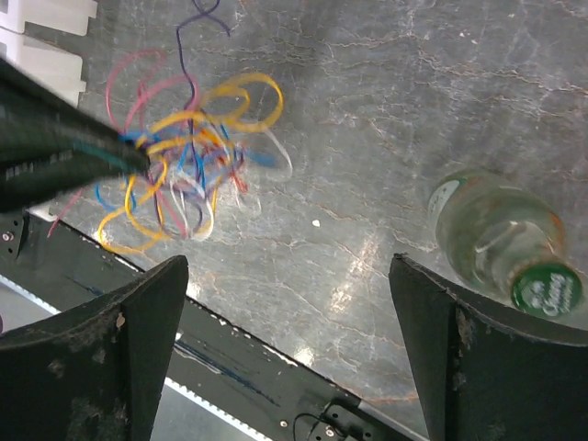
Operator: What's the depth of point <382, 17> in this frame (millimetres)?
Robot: 284
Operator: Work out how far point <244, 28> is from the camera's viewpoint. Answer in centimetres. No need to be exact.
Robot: 31
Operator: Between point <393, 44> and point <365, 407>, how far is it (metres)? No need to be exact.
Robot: 0.36
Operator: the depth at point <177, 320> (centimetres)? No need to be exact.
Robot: 14
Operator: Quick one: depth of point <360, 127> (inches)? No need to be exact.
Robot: 12
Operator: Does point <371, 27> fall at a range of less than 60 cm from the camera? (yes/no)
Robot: yes
